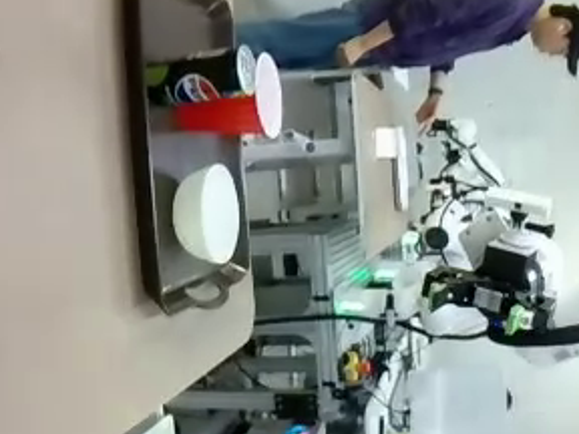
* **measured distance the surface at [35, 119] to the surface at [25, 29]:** 0.08 metres
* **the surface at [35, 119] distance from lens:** 0.57 metres
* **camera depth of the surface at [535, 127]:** 4.32 metres
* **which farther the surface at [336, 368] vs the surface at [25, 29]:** the surface at [336, 368]
